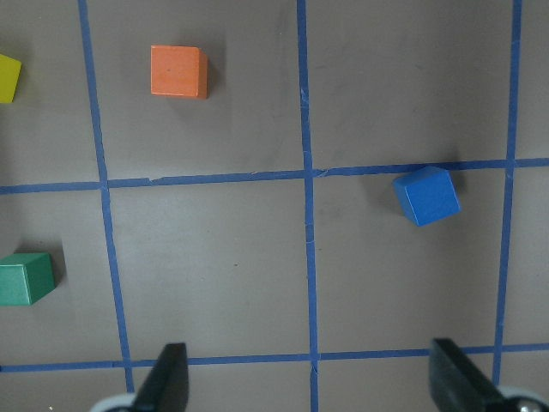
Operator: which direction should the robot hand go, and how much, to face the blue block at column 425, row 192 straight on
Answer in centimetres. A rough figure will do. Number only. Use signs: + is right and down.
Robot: (+15, -4)
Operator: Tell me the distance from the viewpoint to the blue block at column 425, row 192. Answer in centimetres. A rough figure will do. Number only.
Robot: 42
